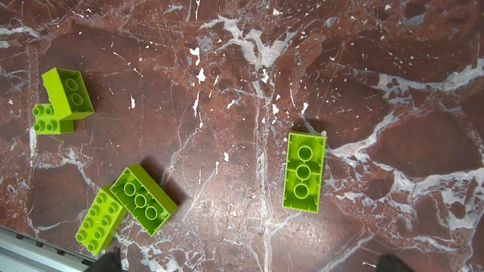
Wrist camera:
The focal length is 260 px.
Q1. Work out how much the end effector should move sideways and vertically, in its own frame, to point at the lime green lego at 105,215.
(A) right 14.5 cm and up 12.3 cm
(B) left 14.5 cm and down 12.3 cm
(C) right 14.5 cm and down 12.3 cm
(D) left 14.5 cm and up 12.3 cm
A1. B

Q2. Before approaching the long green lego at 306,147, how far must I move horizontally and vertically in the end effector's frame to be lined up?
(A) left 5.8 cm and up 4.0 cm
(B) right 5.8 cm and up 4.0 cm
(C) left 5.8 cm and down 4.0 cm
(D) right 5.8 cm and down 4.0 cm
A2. D

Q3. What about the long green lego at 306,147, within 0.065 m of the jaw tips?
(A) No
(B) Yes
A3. A

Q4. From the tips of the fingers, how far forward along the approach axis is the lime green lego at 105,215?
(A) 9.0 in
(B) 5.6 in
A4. B

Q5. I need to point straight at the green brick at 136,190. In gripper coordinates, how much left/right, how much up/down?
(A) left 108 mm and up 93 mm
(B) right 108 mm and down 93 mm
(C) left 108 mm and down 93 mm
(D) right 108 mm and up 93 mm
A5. C

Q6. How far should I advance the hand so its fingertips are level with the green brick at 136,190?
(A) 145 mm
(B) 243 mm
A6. A

